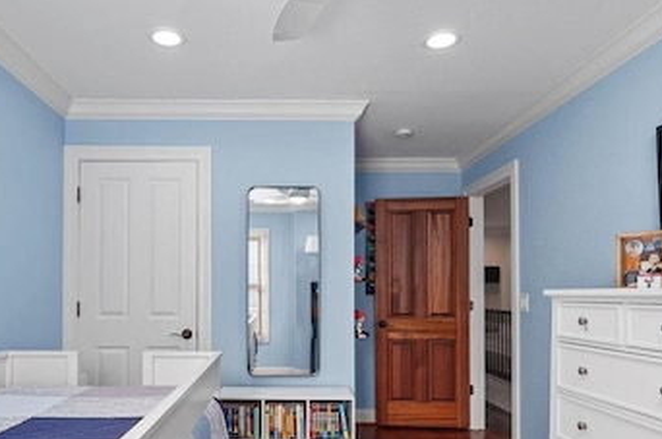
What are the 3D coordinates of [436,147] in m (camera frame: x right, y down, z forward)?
(0.83, -0.55, 4.34)

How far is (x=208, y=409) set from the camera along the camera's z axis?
1.82 metres

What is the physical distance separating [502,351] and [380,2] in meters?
4.52

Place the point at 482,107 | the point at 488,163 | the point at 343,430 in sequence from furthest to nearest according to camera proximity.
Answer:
the point at 488,163
the point at 482,107
the point at 343,430

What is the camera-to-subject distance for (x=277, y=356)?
3029 millimetres

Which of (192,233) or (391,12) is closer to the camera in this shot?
(391,12)

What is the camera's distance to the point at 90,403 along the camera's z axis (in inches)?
64.5

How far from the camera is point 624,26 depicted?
2.45m

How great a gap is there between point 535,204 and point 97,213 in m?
2.75

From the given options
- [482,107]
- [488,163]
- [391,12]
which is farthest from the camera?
[488,163]

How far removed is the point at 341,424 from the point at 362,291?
6.17 feet

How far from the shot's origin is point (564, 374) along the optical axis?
81.0 inches

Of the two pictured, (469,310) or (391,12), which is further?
(469,310)

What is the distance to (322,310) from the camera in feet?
10.2

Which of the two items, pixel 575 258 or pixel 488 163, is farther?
pixel 488 163

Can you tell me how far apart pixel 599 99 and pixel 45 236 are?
9.90 feet

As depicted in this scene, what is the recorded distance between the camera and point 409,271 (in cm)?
442

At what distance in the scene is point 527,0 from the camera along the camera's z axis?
222 cm

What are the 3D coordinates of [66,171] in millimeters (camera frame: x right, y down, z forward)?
(-1617, -285, 3025)

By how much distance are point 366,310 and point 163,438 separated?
3639mm

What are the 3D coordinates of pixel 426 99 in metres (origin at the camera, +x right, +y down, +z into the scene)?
(0.55, -0.69, 3.24)

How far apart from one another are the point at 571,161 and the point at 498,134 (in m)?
0.95

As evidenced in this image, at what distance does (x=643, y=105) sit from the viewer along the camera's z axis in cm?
248
